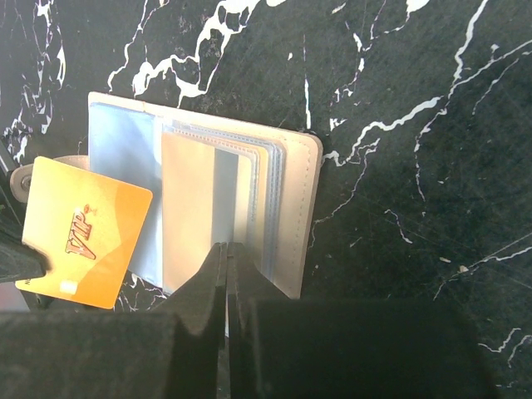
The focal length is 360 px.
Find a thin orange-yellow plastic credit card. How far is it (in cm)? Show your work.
Location: (86, 208)
Edges: (25, 221), (131, 254)
Apparent size = sqrt((131 - 25)**2 + (254 - 221)**2) = 111 px
Actual size ~ 5.4 cm
Distance = focal length * actual size / apparent size = 360 * 5.4 / 111 = 17.5 cm
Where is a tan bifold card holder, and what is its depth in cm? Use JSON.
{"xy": [226, 170], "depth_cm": 14.9}
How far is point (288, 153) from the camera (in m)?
0.132
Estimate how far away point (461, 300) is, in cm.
11.1
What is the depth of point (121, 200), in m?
0.174
